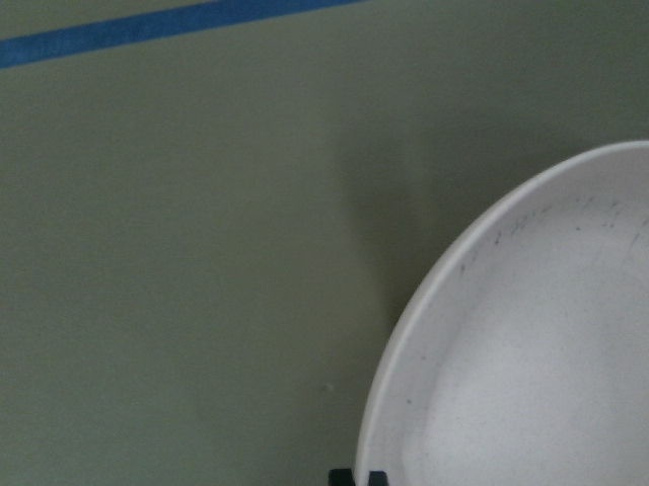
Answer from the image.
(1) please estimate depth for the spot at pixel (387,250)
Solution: approximately 0.194 meters
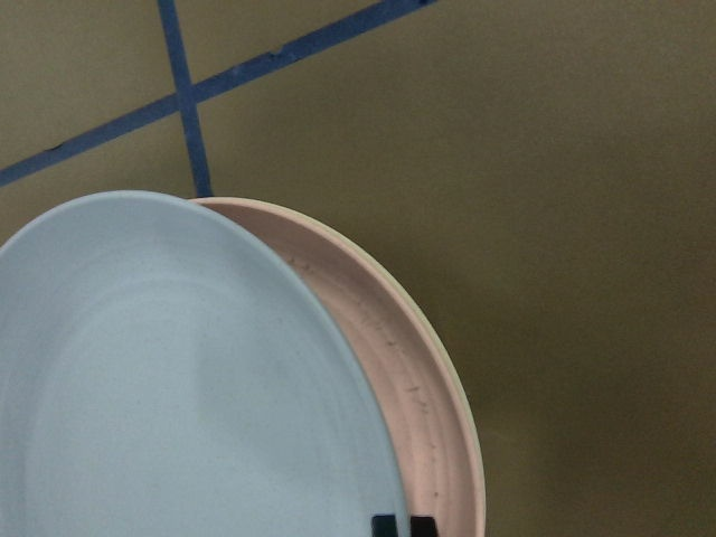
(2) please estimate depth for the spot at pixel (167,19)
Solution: approximately 0.262 meters
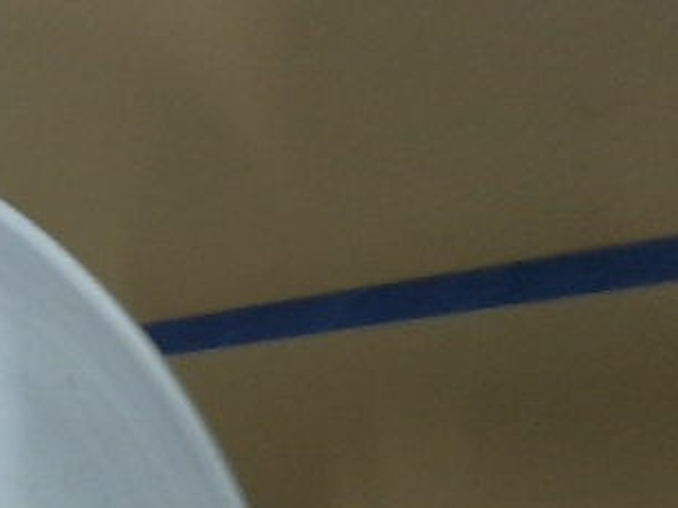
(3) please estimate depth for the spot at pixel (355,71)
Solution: approximately 0.260 meters
